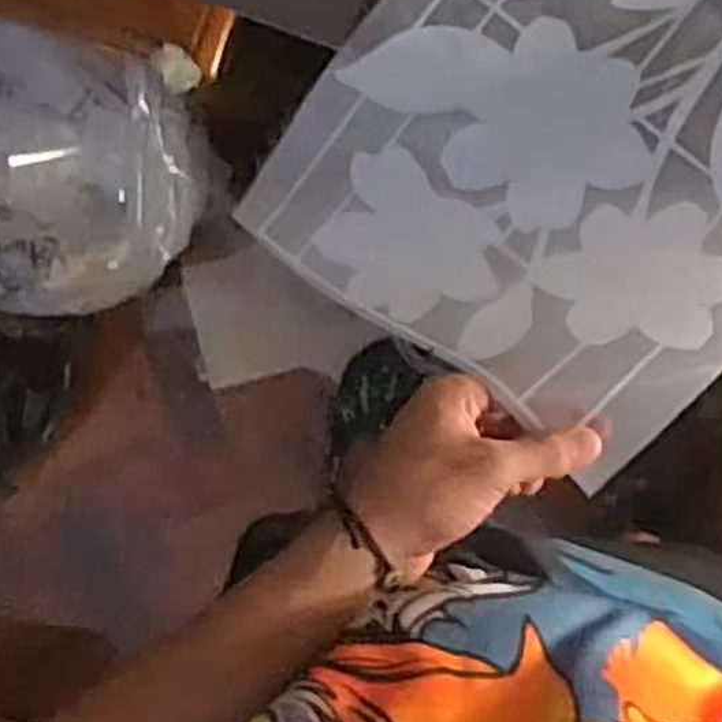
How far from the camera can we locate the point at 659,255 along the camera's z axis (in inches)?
22.32

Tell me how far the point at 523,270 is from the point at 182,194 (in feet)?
2.138

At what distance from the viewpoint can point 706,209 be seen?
57.0 cm

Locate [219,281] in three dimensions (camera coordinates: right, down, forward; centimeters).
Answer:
(-20.1, -11.6, 145.5)

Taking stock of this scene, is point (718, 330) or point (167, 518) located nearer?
point (718, 330)

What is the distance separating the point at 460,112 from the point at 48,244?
620 millimetres

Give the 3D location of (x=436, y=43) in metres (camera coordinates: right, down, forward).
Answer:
(0.044, -0.185, 0.583)

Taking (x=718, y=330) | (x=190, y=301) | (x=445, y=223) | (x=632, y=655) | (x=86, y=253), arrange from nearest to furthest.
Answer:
(x=632, y=655) → (x=718, y=330) → (x=445, y=223) → (x=86, y=253) → (x=190, y=301)

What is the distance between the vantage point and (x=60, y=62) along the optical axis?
115.2 centimetres

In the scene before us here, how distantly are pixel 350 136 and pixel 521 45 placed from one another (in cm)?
11.2

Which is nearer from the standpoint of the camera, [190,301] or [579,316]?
[579,316]

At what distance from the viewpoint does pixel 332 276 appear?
59.5 cm

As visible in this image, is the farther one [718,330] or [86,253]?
[86,253]

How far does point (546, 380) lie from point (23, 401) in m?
1.094

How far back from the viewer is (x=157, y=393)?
148.7 cm

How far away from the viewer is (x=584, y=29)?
1.881 feet

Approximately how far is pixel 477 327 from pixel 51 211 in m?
0.783

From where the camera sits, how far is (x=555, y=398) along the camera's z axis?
1.694 feet

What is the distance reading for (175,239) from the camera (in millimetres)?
1165

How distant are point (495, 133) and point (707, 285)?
0.149 m

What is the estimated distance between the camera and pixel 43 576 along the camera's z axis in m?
1.468

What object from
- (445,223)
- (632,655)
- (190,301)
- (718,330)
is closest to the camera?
(632,655)

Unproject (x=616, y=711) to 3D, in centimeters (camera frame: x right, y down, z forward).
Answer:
(10.1, 13.8, 40.9)
